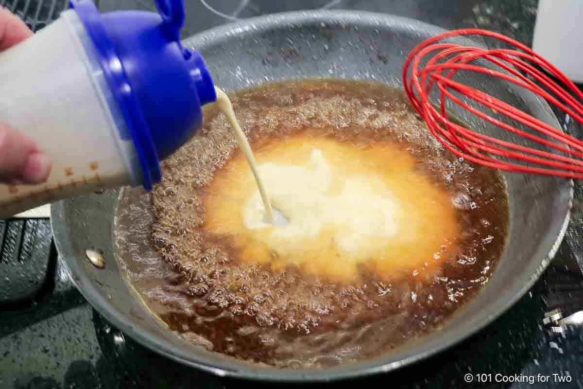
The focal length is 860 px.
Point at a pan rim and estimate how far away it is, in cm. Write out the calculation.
Pixel: (300, 374)
Edges: (135, 339), (551, 115)
Size in pixels = sqrt((551 - 135)^2 + (339 - 115)^2) = 472 px
Physical size: about 24.8 cm
Distance = focal length * physical size / size in pixels = 860 * 24.8 / 472 = 45.2 cm
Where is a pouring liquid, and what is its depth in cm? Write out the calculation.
Pixel: (246, 151)
Edges: (216, 87), (276, 222)
Size in pixels = sqrt((276 - 216)^2 + (222 - 87)^2) = 148 px
Physical size: about 8.7 cm
Distance = focal length * physical size / size in pixels = 860 * 8.7 / 148 = 50.6 cm
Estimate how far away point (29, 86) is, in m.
0.40
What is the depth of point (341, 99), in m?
0.64
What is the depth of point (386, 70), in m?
0.65
